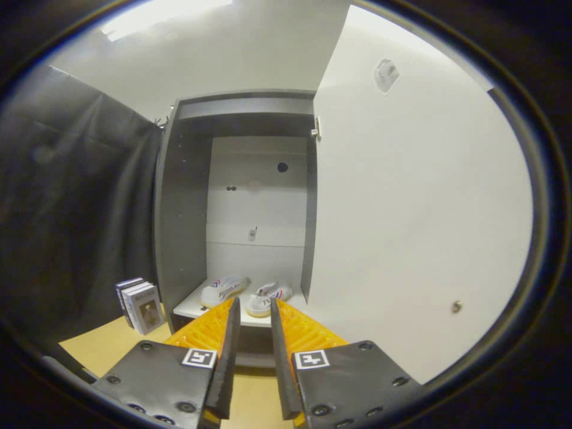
(1) I need to know: is the shoe cabinet @ (187, 196) nearer the camera than point (159, 273) is? Return a boolean.
Solution: False
(2) Is the hinge @ (316, 130) at less than 0.5 m from the camera? Return a boolean.
Solution: True
(3) What distance is the bottom shelf @ (187, 307) from the camera at? Report lengths in m.
Solution: 0.404
(4) Which is nearer to the camera, would you say: point (266, 257) or point (320, 152)?
Solution: point (320, 152)
(5) How far away does point (210, 300) sit from the point where this was shot? Report lengths in m.
Solution: 0.413
(6) Which of the two, point (258, 226) or point (289, 332), is further from the camera?
Solution: point (258, 226)
(7) Point (105, 192) is how far from the camera? Report lengths in m.
Solution: 0.579
